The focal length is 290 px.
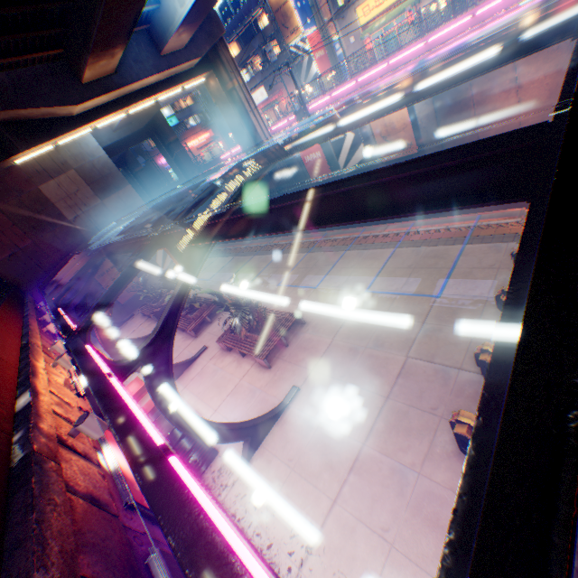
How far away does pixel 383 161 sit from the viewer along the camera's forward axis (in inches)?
833

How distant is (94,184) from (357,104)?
25.1 m

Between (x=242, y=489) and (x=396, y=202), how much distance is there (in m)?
8.98

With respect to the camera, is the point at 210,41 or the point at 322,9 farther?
the point at 322,9

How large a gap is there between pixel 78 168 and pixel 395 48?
31438 mm

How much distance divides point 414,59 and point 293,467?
71.3 feet

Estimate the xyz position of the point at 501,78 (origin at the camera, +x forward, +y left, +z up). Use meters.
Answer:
(15.10, -11.11, 11.02)

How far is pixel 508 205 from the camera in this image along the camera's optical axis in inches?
579

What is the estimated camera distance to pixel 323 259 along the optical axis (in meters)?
17.0

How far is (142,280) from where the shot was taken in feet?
78.2

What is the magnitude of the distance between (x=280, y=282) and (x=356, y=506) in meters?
12.2

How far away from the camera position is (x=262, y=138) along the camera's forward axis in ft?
81.0

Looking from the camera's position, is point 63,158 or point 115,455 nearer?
point 115,455

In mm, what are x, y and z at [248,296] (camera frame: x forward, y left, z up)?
(12422, 1727, -330)

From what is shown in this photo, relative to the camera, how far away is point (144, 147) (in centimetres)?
4744

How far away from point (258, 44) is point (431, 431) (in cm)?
4449

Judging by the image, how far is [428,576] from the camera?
533 centimetres

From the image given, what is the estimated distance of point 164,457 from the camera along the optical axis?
2.15 metres

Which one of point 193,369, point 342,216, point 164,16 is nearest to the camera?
point 342,216

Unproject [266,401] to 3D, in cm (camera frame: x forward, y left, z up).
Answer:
(1055, 81, -410)

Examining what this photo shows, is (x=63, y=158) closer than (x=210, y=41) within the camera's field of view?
No

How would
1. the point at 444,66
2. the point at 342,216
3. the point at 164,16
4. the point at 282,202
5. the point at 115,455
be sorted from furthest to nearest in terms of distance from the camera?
1. the point at 164,16
2. the point at 115,455
3. the point at 444,66
4. the point at 282,202
5. the point at 342,216

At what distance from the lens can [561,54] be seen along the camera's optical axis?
13.4 meters
